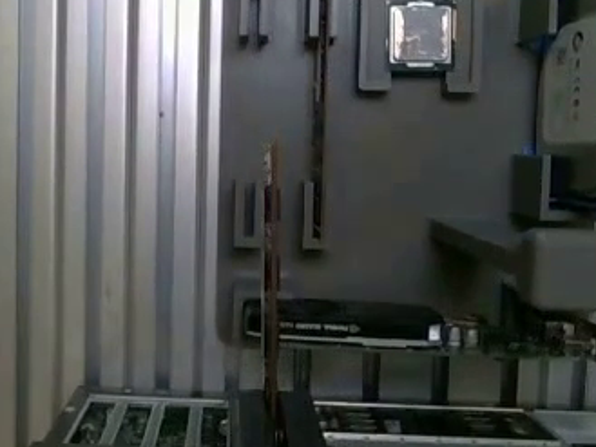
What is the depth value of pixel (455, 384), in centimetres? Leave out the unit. 42.3
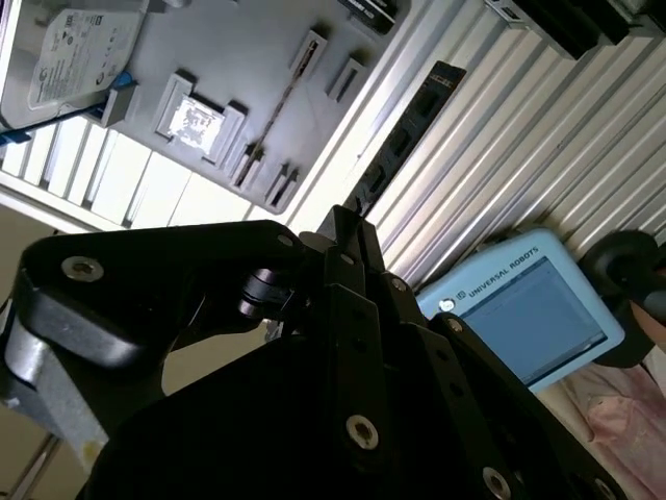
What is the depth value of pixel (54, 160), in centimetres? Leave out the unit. 37.5
